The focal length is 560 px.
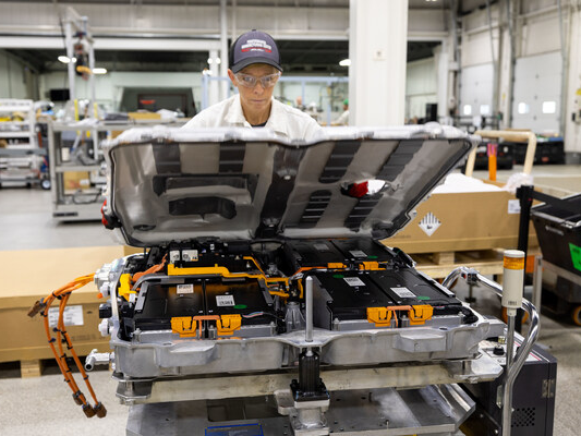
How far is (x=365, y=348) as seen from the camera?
4.46 feet

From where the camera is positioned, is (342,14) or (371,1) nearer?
(371,1)

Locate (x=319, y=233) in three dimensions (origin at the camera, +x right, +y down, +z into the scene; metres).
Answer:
(0.11, 0.06, 2.04)

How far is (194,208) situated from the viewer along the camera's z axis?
1.81m

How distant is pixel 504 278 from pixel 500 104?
13.9 meters

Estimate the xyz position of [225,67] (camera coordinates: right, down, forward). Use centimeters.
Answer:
(-166, -383, 1408)

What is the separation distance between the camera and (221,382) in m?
1.39

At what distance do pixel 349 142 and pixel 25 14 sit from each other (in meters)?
14.6

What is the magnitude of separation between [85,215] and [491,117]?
1047cm

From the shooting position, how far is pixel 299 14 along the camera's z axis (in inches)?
564

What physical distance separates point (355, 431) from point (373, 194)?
28.5 inches

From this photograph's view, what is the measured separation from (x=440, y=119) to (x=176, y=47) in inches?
287

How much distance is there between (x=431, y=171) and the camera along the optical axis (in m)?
1.64

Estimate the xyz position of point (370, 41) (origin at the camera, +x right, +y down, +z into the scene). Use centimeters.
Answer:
(81, -180, 568)

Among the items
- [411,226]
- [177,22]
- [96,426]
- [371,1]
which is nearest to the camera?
[96,426]

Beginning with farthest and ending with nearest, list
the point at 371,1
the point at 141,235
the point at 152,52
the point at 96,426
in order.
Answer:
the point at 152,52
the point at 371,1
the point at 96,426
the point at 141,235

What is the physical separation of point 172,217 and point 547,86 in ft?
41.3

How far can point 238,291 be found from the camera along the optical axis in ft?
5.13

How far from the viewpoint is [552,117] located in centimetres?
1243

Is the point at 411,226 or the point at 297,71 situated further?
the point at 297,71

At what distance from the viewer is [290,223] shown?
1977 mm

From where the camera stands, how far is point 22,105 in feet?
38.1

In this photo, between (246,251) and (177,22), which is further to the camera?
(177,22)
